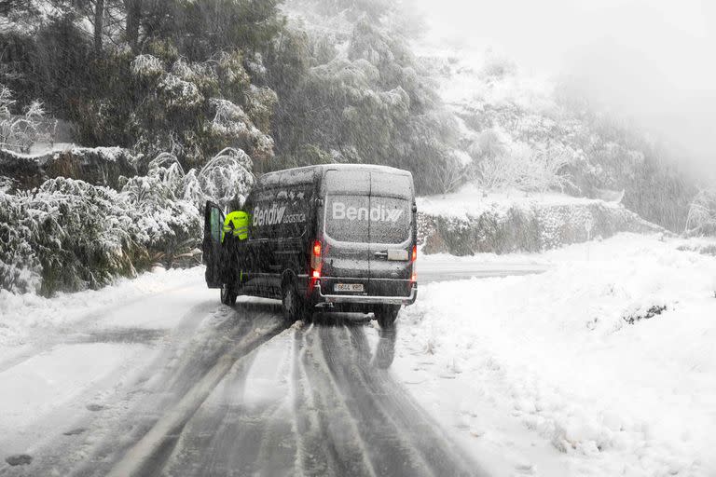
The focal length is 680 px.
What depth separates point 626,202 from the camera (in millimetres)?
45688

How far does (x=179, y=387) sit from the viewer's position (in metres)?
6.34

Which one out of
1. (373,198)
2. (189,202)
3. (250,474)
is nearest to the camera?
(250,474)

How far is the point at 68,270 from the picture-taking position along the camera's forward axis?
12.4 m

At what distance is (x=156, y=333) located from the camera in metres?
9.21

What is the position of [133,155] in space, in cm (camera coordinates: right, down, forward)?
(-741, -276, 2247)

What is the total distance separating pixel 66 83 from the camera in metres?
25.4

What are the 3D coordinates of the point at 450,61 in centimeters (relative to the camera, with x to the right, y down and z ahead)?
(810, -1543, 5934)

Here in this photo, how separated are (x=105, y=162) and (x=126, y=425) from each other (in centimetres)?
1862

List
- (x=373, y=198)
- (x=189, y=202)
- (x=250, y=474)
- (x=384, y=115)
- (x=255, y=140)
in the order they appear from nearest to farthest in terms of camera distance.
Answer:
1. (x=250, y=474)
2. (x=373, y=198)
3. (x=189, y=202)
4. (x=255, y=140)
5. (x=384, y=115)

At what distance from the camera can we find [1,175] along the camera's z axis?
19109mm

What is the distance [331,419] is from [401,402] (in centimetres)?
91

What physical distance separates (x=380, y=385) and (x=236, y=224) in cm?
648

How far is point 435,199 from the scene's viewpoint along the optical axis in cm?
3700

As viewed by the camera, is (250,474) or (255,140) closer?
(250,474)

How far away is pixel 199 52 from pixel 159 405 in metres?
20.8

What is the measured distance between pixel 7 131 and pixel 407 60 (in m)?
20.8

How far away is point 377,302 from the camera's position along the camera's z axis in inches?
405

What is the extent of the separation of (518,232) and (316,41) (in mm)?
14138

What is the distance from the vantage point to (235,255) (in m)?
12.6

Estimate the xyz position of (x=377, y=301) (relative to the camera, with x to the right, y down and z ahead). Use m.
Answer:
(0.29, 0.95, 10.28)

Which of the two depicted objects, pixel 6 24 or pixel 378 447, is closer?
pixel 378 447

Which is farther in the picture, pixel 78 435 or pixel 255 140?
pixel 255 140
